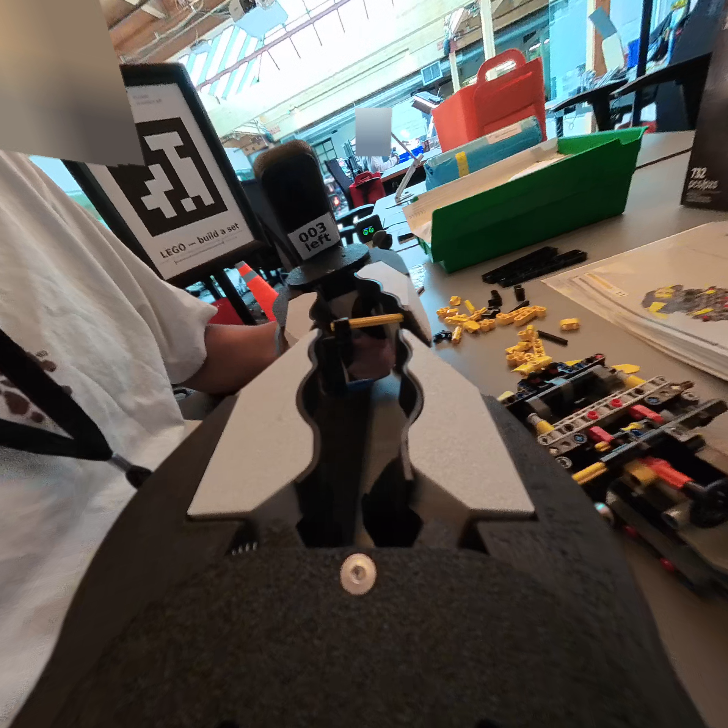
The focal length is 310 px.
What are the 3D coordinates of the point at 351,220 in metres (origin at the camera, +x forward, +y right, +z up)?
(1.639, -0.068, 0.770)

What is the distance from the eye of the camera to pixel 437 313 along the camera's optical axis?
39.5cm

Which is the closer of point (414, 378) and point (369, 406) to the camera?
point (414, 378)

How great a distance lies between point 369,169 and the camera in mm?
3429

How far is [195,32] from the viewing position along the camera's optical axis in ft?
12.83

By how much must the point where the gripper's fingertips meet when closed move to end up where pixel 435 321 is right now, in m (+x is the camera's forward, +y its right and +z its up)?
(0.241, 0.092, 0.039)

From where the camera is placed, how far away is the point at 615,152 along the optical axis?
39.8 cm

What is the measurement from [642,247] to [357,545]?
44.6 centimetres

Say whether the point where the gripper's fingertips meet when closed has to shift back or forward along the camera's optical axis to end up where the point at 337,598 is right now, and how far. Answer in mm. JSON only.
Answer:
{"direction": "back", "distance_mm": 105}

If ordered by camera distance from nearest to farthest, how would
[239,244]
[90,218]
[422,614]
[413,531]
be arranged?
[422,614]
[413,531]
[90,218]
[239,244]

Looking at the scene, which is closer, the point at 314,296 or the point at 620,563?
the point at 620,563

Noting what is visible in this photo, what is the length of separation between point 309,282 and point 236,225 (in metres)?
0.48

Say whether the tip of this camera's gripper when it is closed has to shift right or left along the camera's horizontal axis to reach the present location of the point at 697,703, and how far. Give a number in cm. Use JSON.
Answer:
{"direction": "right", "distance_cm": 11.8}

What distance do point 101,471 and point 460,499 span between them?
0.28 meters

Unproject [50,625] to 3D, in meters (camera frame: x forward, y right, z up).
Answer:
(0.165, -0.169, -0.141)

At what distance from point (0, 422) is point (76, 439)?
40 mm

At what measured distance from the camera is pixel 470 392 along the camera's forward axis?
0.10 metres

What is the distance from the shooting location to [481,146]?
102.7 cm

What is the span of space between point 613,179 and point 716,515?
0.48 metres

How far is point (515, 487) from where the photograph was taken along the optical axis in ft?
0.22

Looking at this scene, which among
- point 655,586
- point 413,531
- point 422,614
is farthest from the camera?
point 413,531

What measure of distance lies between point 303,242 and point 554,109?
1530 millimetres

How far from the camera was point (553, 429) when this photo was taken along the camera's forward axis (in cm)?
18.1

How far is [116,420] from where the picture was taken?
0.26 m

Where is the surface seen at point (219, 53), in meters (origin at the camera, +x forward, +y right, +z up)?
(4.383, -2.070, 4.459)

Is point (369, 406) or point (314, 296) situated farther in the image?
point (369, 406)

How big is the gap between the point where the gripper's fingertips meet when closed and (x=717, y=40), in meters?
0.52
